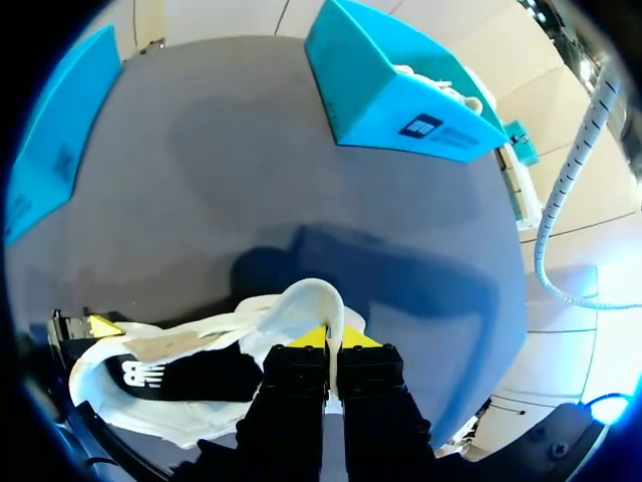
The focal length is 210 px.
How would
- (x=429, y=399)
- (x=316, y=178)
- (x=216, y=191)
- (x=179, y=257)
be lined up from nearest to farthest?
(x=179, y=257) < (x=216, y=191) < (x=316, y=178) < (x=429, y=399)

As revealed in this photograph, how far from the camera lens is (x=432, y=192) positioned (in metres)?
0.335

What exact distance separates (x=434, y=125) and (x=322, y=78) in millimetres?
188

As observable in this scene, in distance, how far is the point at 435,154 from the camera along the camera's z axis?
1.149 ft

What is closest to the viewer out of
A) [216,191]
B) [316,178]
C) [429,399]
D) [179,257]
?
[179,257]

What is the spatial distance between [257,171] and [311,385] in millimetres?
221

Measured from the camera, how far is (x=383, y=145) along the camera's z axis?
0.292 metres

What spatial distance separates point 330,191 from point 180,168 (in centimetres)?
18.7

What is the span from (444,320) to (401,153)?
0.290 m

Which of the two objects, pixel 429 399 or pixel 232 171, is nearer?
pixel 232 171

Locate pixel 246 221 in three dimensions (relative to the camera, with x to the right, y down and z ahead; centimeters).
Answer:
(-9.3, -2.7, 20.7)

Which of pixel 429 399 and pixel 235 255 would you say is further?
pixel 429 399

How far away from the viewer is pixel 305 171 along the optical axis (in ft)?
0.800

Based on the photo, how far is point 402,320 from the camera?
266 millimetres

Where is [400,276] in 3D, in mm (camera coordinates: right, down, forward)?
(89, 40, 275)

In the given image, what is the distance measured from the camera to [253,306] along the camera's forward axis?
0.599ft

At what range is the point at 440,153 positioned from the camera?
0.347 m

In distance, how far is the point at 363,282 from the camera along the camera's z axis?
9.88 inches

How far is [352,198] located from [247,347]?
0.208 metres

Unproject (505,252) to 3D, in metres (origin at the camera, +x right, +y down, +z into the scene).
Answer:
(0.472, 0.015, 0.446)

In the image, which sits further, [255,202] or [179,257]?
[255,202]

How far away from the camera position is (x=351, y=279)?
9.65 inches

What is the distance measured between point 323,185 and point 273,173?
63mm
